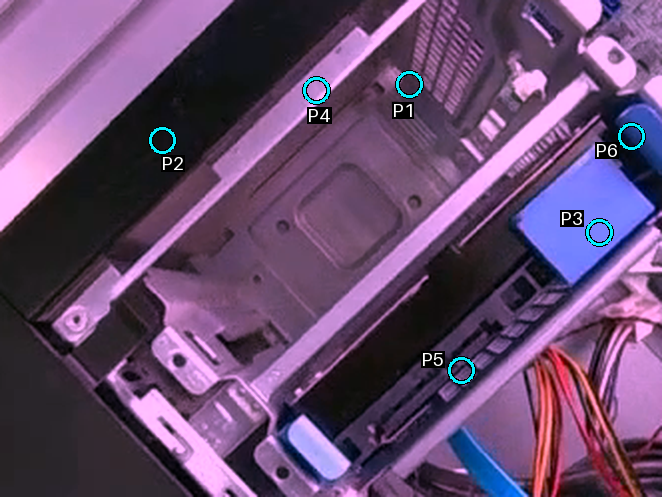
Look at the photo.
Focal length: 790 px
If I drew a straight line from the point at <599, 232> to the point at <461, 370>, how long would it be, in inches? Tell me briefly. Roughly 1.8 inches in a straight line.
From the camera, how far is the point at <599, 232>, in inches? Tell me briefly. Looks like 7.3 inches.
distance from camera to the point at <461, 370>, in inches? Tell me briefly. Roughly 7.6 inches from the viewpoint.
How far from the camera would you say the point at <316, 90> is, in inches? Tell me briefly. Its depth is about 7.0 inches.
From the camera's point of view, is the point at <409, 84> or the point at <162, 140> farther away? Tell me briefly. the point at <409, 84>
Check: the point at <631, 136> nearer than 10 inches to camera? yes
